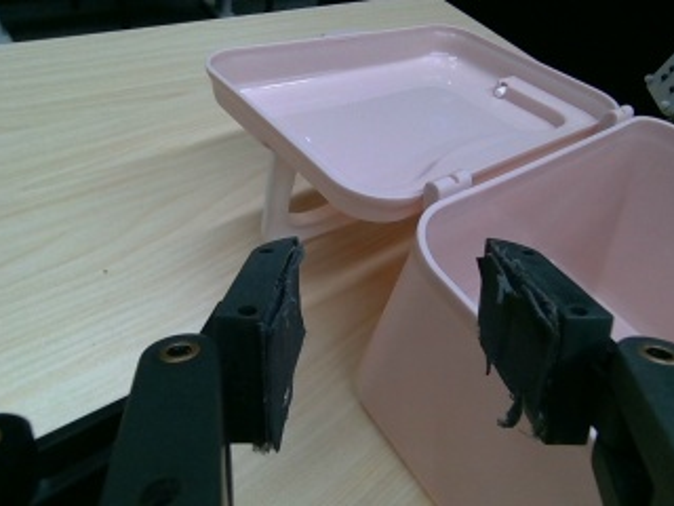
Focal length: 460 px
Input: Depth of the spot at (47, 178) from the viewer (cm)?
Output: 31.0 cm
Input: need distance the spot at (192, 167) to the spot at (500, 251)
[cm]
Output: 29.1 cm
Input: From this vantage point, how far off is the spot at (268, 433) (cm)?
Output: 7.9 cm
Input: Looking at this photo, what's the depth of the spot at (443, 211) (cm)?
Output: 17.5 cm
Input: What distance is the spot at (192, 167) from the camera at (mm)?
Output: 342 mm
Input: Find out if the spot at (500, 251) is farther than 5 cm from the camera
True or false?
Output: true
